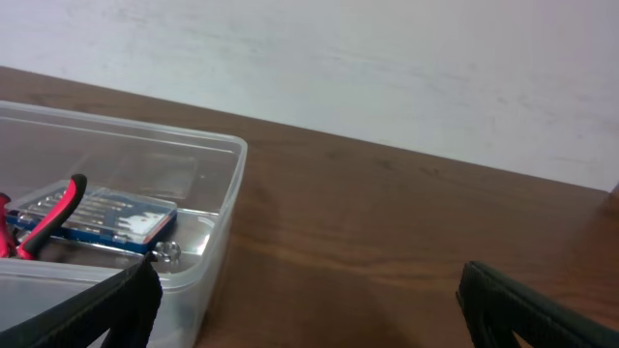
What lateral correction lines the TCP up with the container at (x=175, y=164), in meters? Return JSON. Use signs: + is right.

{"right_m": -0.144}

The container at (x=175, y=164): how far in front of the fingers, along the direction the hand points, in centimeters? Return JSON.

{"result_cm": 23.9}

